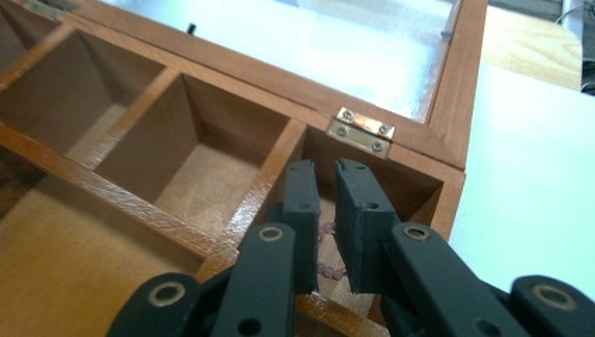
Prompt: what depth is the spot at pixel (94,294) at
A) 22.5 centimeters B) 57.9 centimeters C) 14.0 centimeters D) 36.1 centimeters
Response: C)

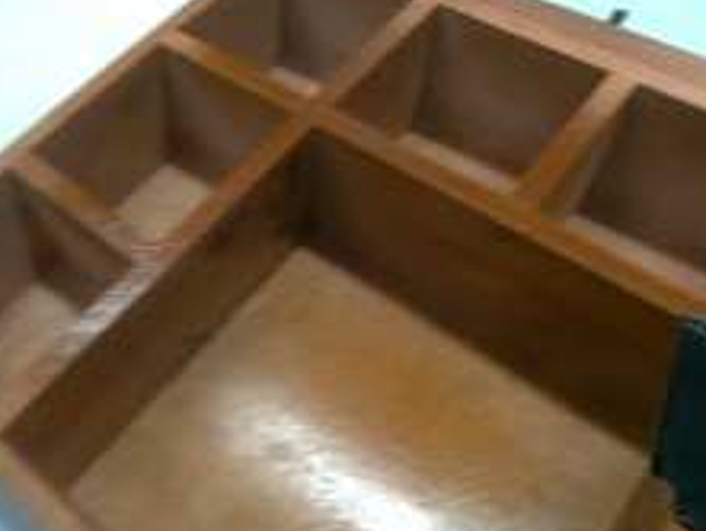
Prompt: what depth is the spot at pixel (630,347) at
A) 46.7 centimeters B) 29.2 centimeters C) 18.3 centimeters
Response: C)

